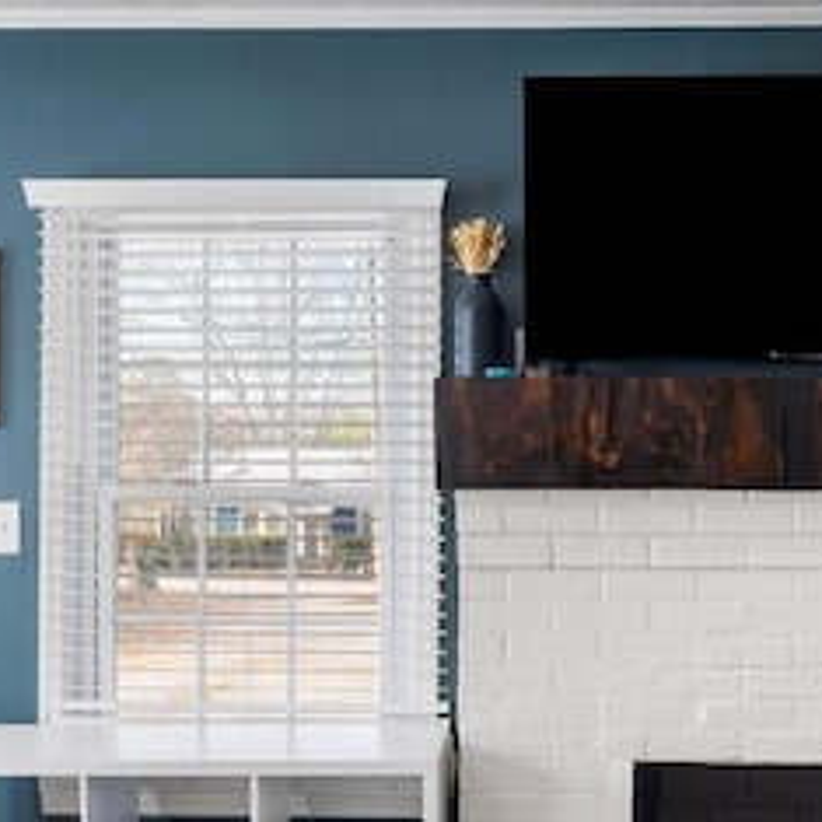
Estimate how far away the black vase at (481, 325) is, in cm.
271.5
